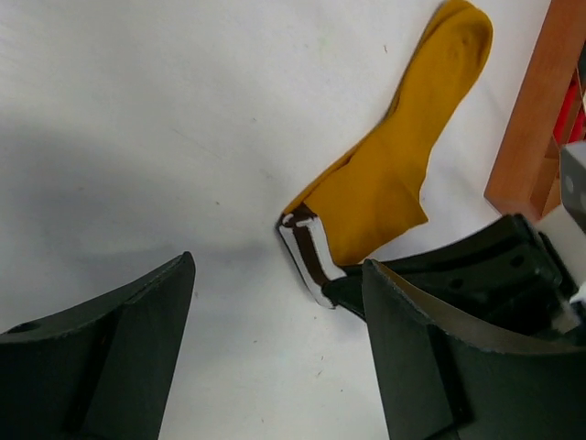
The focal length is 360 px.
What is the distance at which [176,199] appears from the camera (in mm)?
175

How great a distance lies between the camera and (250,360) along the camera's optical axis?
0.237m

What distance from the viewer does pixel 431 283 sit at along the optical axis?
0.210 metres

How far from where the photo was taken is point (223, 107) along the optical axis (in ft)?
0.589

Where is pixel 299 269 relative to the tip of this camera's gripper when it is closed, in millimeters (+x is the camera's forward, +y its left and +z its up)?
(87, -11, -13)

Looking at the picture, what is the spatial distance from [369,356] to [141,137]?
28.8 cm

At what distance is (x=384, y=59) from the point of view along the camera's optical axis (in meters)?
0.253

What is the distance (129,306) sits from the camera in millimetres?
91

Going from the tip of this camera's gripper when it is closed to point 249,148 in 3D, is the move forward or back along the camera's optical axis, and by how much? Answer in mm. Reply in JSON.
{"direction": "forward", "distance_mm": 46}

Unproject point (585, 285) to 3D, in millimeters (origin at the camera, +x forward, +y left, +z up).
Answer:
(178, -148, -32)

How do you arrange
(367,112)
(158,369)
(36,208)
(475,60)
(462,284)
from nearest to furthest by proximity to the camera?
(158,369), (36,208), (462,284), (367,112), (475,60)

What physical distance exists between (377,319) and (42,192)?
13.4cm

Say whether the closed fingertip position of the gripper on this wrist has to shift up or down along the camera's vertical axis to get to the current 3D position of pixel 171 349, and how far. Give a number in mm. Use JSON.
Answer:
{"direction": "down", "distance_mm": 26}

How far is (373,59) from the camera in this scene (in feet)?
0.804

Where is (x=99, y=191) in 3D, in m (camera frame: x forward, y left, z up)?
(0.150, 0.081, 0.013)

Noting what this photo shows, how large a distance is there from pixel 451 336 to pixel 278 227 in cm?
16.0

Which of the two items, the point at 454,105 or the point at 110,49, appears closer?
the point at 110,49

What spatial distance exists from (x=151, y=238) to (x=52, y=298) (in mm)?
47

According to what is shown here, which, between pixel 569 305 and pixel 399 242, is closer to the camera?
pixel 569 305

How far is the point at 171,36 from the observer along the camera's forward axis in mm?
154

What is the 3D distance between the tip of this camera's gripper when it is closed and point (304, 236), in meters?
0.071

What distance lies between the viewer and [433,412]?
7.4 cm

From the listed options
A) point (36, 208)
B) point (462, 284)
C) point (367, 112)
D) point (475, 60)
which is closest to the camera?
point (36, 208)

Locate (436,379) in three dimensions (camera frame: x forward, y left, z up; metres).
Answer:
(0.072, -0.029, -0.032)

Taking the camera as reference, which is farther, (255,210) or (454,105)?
(454,105)

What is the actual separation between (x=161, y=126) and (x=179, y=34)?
4.1 centimetres

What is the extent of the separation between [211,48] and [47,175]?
9.0cm
